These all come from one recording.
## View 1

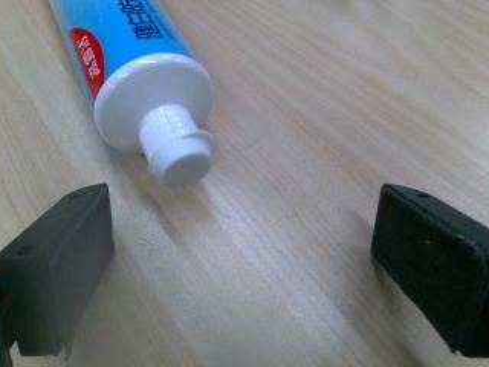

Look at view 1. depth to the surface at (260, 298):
10.5 centimetres
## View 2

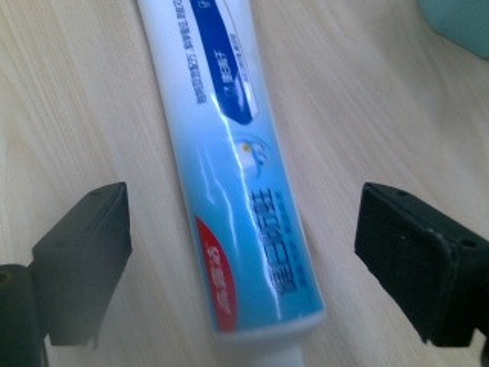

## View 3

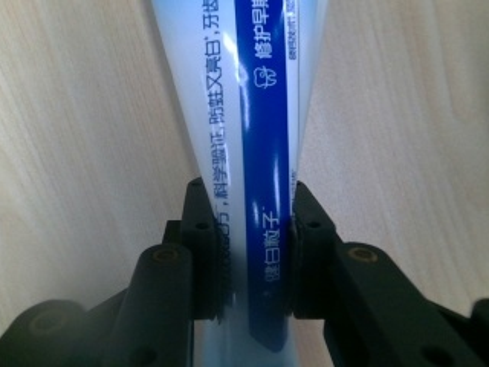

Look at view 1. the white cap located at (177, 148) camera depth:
9.3 centimetres
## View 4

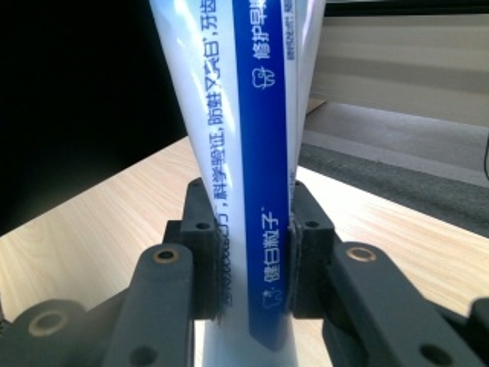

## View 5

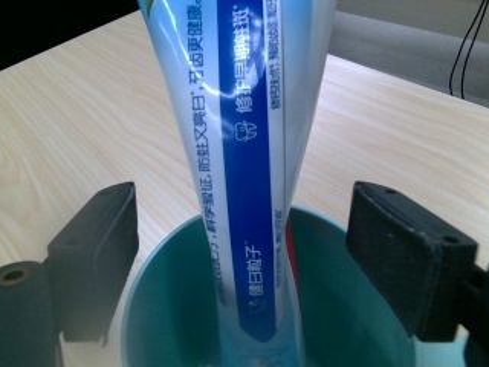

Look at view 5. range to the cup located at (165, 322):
12.5 centimetres
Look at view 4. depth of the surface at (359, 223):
38.6 centimetres
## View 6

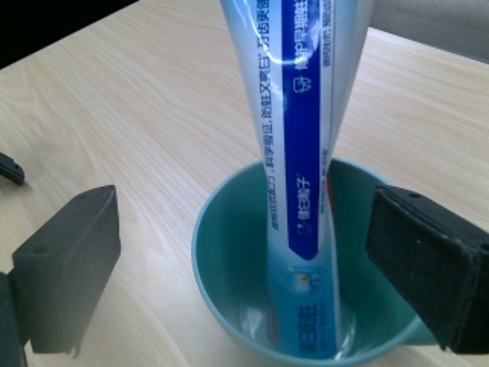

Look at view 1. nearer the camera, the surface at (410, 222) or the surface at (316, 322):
The surface at (410, 222)
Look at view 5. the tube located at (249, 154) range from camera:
7.9 centimetres
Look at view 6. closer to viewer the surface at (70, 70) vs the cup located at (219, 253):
The cup located at (219, 253)
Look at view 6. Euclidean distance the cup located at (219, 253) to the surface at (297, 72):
8.9 centimetres
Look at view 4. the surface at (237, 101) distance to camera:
7.6 centimetres
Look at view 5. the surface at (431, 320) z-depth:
7.1 centimetres
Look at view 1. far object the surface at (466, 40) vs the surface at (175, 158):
The surface at (466, 40)
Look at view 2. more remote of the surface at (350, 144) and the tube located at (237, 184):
The surface at (350, 144)
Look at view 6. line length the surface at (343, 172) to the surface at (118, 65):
35.7 centimetres
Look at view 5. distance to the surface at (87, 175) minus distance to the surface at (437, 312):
21.4 centimetres
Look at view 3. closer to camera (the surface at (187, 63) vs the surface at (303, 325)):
The surface at (187, 63)
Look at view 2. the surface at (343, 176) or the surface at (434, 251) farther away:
The surface at (343, 176)
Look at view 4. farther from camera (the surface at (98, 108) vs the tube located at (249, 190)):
The surface at (98, 108)
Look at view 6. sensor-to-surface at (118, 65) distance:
40.7 centimetres
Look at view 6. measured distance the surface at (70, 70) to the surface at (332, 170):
39.6 centimetres
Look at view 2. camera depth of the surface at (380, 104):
15.7 centimetres
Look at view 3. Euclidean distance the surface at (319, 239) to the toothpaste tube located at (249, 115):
3.3 centimetres
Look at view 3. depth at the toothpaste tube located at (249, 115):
7.6 centimetres
